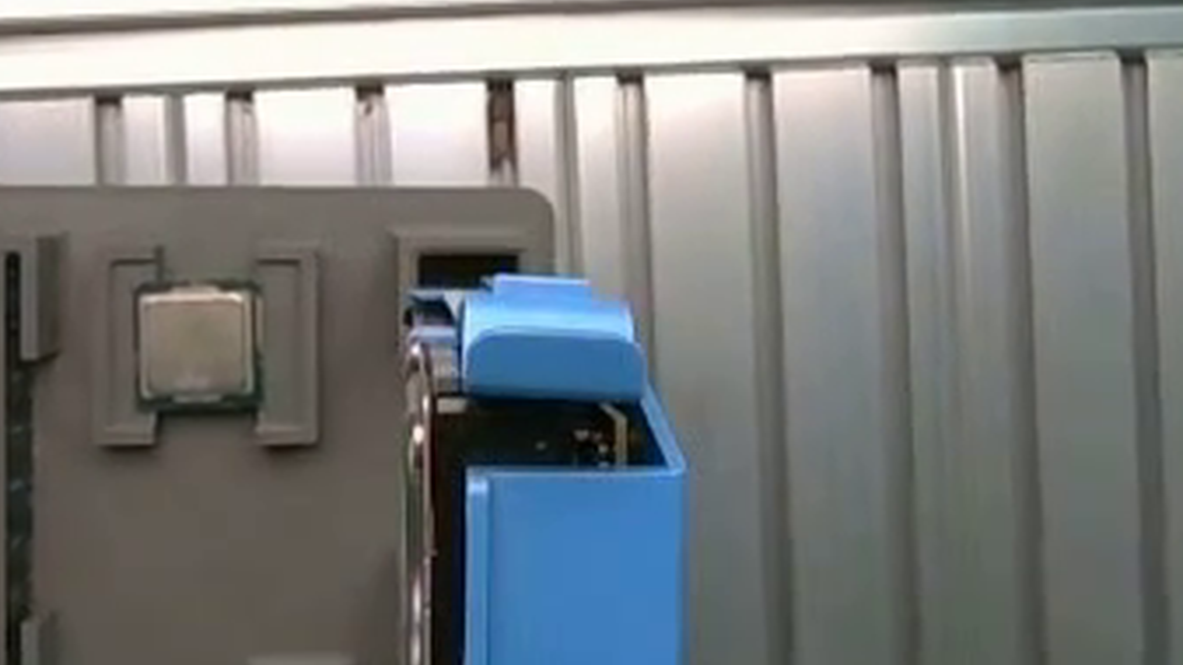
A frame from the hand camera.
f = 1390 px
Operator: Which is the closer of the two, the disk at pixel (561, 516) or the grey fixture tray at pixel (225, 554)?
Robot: disk
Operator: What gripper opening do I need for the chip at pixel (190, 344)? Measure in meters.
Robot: 0.034
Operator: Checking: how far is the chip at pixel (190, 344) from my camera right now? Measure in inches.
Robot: 15.8
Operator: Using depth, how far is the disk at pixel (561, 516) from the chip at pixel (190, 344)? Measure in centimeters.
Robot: 29.5
